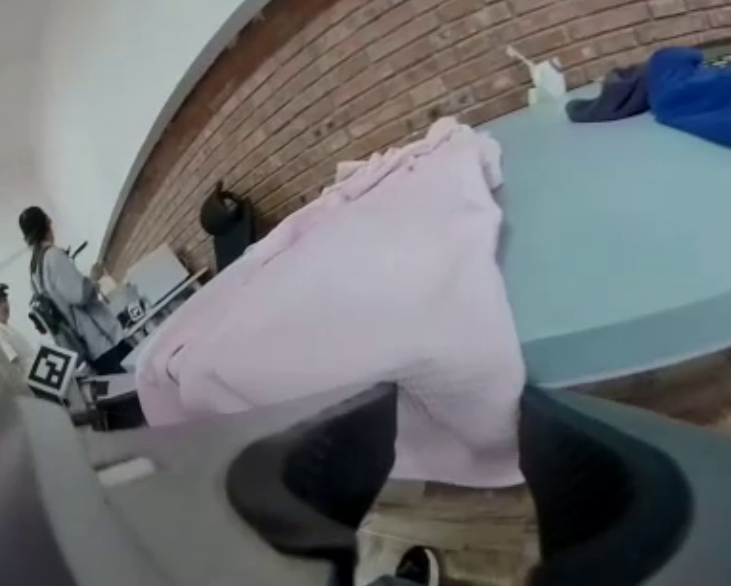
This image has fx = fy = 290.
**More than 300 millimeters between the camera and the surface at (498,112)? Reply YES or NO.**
YES

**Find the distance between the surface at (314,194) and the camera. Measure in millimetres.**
I'd estimate 1093 millimeters.

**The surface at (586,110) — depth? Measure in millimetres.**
The camera is 210 millimeters from the surface at (586,110).

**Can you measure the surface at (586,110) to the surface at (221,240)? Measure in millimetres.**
I get 1421 millimeters.

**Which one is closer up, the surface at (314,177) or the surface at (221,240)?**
It's the surface at (314,177).

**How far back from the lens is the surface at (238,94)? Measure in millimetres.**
Estimated at 977 millimeters.

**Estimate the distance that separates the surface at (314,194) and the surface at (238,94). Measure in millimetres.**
That's roughly 499 millimeters.

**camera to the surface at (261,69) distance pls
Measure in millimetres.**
I'd say 875 millimeters.

